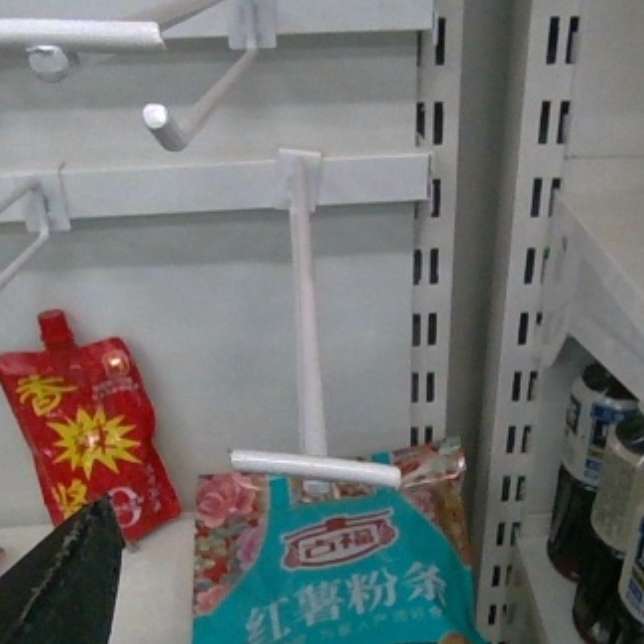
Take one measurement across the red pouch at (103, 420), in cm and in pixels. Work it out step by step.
Physical size ≈ 8.7 cm
Edges: (30, 448), (150, 403)
Apparent size = sqrt((150 - 30)^2 + (448 - 403)^2) = 128 px
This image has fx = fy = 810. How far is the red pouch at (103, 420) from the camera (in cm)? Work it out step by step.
Depth = focal length * physical size / apparent size = 810 * 8.7 / 128 = 55.1 cm
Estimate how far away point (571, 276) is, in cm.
49.4
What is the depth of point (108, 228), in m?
0.491
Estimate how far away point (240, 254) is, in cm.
51.5
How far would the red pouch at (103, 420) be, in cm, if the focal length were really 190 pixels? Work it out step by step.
Depth = focal length * physical size / apparent size = 190 * 8.7 / 128 = 12.9 cm
